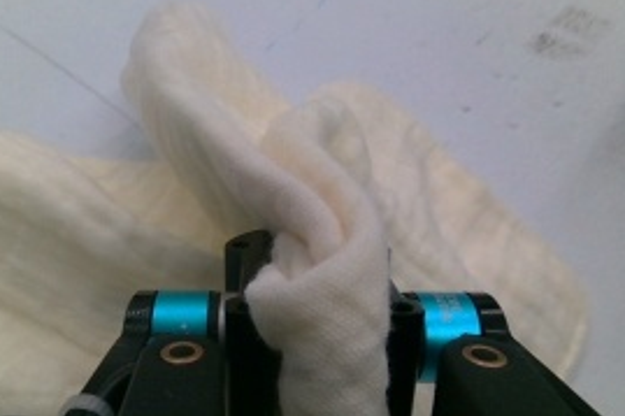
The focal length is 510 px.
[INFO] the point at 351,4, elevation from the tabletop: 0.0 centimetres.
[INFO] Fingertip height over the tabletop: 3.8 centimetres.
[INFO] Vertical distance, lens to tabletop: 13.9 centimetres.
